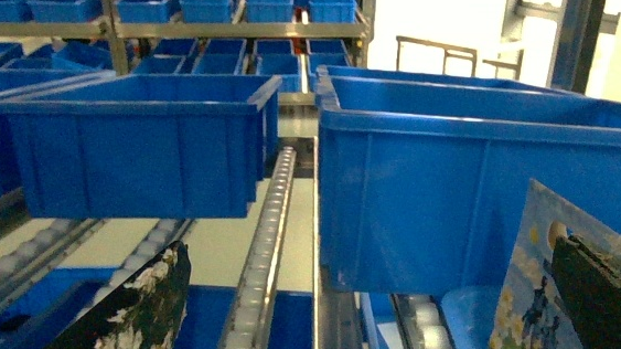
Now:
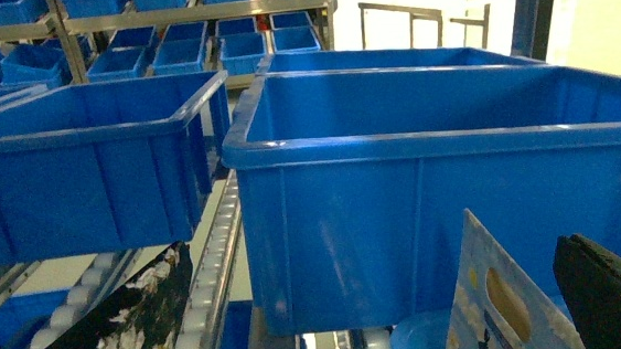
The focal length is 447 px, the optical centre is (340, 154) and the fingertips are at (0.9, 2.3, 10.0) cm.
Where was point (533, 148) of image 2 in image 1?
[586, 143]
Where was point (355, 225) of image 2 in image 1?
[423, 196]
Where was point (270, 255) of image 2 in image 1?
[347, 218]
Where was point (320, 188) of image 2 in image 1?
[399, 156]
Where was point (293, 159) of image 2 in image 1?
[380, 127]
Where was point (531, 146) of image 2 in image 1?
[584, 141]
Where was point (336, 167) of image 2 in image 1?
[416, 139]
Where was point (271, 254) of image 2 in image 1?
[348, 217]
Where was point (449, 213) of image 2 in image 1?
[506, 195]
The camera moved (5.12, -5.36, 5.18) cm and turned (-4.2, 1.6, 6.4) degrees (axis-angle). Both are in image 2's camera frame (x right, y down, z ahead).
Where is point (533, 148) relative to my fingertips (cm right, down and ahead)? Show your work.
In image 1: (586, 143)
Lens distortion: small
With the camera's turn undone = (586, 143) rotated by (4.2, -1.6, -6.4) degrees = (567, 84)
Disparity in y = 84 - 148 = -64 px
Pixels from centre = 84 - 154 = -70 px
Depth = (focal length · move down - pixels from centre · move ahead) / disparity = (447 · (-5.36) - (-70) · 5.18) / (-64) = (-2395.92 - (-362.6)) / (-64) = -2033.32 / (-64) = 31.8 cm
Right of the camera = (x - centre x) · depth / focal length = (533 - 340) · 31.8 / 447 = 13.7 cm
Down from the camera = (y - centre y) · depth / focal length = (148 - 154) · 31.8 / 447 = -0.4 cm
Offset = (right, down, depth) - fingertips = (13.7, -0.4, 31.8) - (0.9, 2.3, 10.0) = (12.8, -2.7, 21.8) cm
Between the fingers? no
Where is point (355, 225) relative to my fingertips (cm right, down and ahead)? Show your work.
In image 1: (423, 196)
Lens distortion: small
With the camera's turn undone = (423, 196) rotated by (4.2, -1.6, -6.4) degrees = (412, 154)
Disparity in y = 154 - 225 = -71 px
Pixels from centre = 154 - 154 = 0 px
Depth = (focal length · move down - pixels from centre · move ahead) / disparity = (447 · (-5.36) - 0 · 5.18) / (-71) = (-2395.92 - 0) / (-71) = -2395.92 / (-71) = 33.7 cm
Right of the camera = (x - centre x) · depth / focal length = (355 - 340) · 33.7 / 447 = 1.1 cm
Down from the camera = (y - centre y) · depth / focal length = (225 - 154) · 33.7 / 447 = 5.4 cm
Offset = (right, down, depth) - fingertips = (1.1, 5.4, 33.7) - (0.9, 2.3, 10.0) = (0.2, 3.1, 23.7) cm
Between the fingers? no
